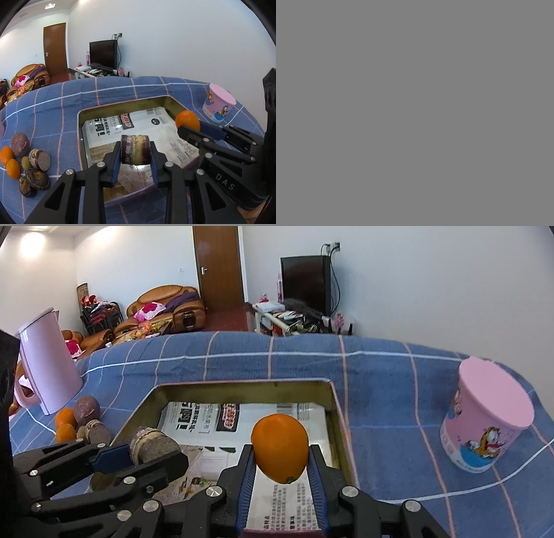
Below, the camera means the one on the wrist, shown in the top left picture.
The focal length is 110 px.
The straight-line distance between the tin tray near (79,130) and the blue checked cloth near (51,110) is one hundred thirty-three millimetres.
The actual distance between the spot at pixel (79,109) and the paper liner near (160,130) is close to one hundred eighty-one millimetres.
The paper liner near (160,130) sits two hundred nine millimetres from the camera.
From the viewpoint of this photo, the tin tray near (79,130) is one hundred forty-one millimetres away.
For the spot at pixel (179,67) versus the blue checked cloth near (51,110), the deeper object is the spot at pixel (179,67).
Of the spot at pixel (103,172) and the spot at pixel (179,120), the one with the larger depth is the spot at pixel (179,120).
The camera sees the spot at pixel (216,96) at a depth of two hundred seventeen millimetres.
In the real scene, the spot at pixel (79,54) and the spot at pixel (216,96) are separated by three thousand one hundred seventy-two millimetres, point to point.
